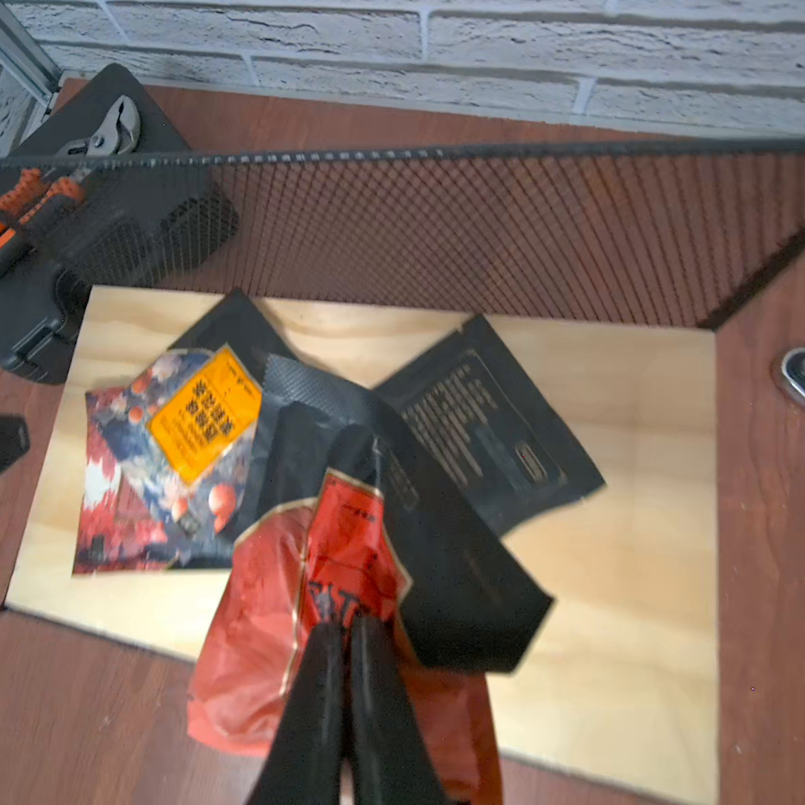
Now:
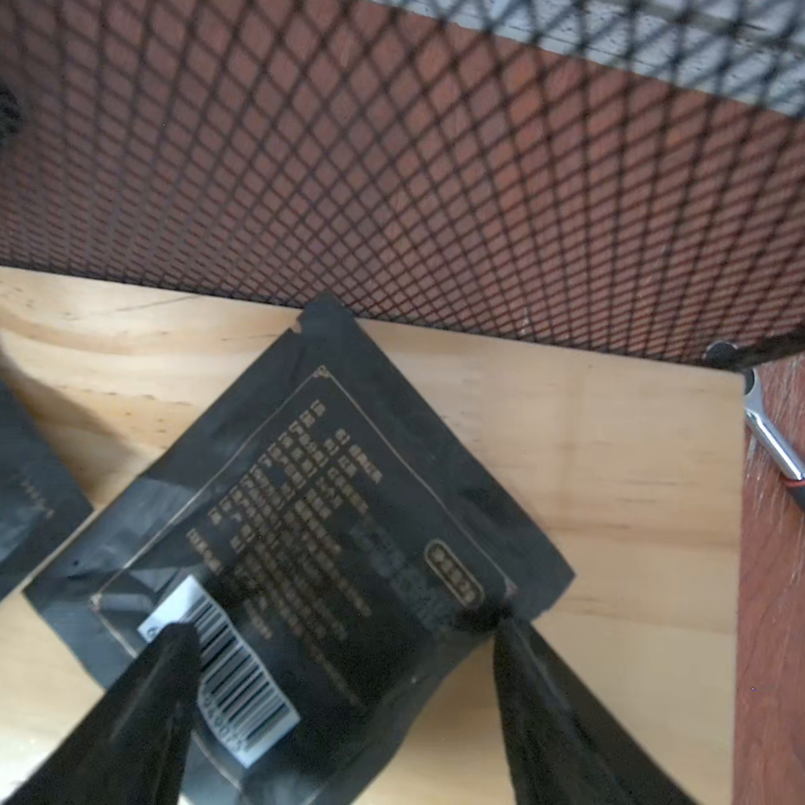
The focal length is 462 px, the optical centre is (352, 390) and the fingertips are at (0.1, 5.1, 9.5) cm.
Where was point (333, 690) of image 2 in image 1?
[463, 499]
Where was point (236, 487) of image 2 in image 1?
[417, 403]
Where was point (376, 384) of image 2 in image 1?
[496, 356]
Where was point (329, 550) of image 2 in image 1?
[464, 439]
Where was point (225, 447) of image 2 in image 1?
[413, 383]
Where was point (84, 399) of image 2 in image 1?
[328, 360]
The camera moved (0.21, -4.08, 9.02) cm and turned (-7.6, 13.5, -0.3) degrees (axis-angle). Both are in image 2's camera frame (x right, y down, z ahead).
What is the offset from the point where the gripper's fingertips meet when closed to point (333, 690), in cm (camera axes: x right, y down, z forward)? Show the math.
Match in image 1: (463, 499)
Lens distortion: small
Corrected for the turn = (463, 499) rotated by (7.6, -13.5, 0.3) degrees = (350, 434)
Parallax in y = 434 − 690 = -256 px
Pixels from centre = 434 − 390 = 44 px
Depth = (focal length × move down − pixels from centre × move ahead) / parallax = (462 × (-4.08) − 44 × 9.02) / (-256) = (-1884.96 − 396.88) / (-256) = -2281.84 / (-256) = 8.9 cm
Right of the camera ≈ -0.4 cm
Down from the camera ≈ 5.4 cm
Offset = (right, down, depth) − fingertips = (-0.4, 5.4, 8.9) − (0.1, 5.1, 9.5) = (-0.5, 0.3, -0.6) cm
Is that point where the fingertips would close? yes
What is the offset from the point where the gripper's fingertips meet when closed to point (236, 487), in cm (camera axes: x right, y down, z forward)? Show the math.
Match in image 1: (417, 403)
Lens distortion: small
Corrected for the turn = (417, 403) rotated by (7.6, -13.5, 0.3) degrees = (308, 341)
Parallax in y = 341 − 487 = -146 px
Pixels from centre = 341 − 390 = -49 px
Depth = (focal length × move down − pixels from centre × move ahead) / parallax = (462 × (-4.08) − (-49) × 9.02) / (-146) = (-1884.96 − (-441.98)) / (-146) = -1442.98 / (-146) = 9.9 cm
Right of the camera ≈ -2.5 cm
Down from the camera ≈ 1.9 cm
Offset = (right, down, depth) − fingertips = (-2.5, 1.9, 9.9) − (0.1, 5.1, 9.5) = (-2.6, -3.2, 0.4) cm
Is that point where the fingertips would close? no
